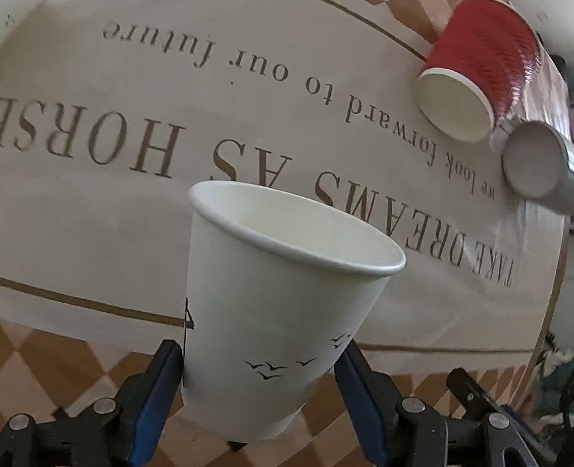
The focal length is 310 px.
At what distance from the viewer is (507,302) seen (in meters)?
0.280

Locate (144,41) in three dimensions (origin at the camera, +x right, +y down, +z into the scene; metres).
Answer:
(-0.075, -0.110, 0.136)

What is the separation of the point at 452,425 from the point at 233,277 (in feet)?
0.240

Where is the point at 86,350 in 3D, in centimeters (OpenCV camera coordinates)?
(-11.2, 6.4, 13.8)

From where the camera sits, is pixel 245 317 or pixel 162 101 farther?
pixel 162 101

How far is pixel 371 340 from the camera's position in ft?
0.678

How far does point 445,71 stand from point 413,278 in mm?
147

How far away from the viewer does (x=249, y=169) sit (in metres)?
0.165

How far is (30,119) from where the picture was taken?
0.117 metres

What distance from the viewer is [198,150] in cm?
15.4

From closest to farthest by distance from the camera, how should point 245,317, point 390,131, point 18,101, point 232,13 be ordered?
point 245,317 → point 18,101 → point 232,13 → point 390,131

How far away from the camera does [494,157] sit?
0.247 m

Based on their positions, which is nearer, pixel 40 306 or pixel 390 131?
pixel 40 306

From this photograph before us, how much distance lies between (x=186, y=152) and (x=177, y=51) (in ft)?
0.199

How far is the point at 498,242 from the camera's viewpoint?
10.18 inches

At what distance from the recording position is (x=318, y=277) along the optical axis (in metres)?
0.066

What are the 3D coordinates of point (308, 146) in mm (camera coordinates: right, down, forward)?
(13, -51, 176)

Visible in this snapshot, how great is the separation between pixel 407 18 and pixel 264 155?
180 millimetres

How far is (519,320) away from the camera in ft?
0.990

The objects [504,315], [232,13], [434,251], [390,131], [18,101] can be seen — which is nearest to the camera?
[18,101]

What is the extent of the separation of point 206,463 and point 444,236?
0.246 metres

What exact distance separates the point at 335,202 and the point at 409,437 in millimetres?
142
